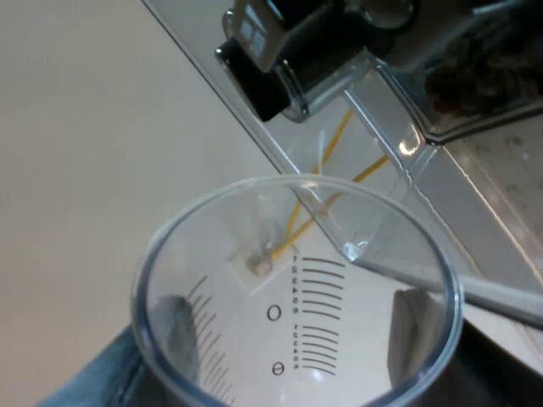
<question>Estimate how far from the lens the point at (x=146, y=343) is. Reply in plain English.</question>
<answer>Close to 3.6 inches.</answer>
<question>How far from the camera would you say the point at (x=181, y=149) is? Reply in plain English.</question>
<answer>Maybe 34.0 inches.</answer>
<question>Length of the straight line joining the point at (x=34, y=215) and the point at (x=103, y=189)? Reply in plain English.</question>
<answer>4.3 inches or so.</answer>
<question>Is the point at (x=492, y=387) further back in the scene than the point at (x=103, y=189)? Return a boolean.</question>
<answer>False</answer>
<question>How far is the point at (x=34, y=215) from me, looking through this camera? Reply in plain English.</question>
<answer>31.7 inches from the camera.</answer>
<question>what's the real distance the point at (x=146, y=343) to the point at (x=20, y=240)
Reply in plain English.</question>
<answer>31.3 inches</answer>
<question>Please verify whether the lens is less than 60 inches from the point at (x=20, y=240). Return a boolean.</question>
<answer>True</answer>
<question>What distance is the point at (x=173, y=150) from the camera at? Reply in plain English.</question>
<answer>About 34.0 inches from the camera.</answer>
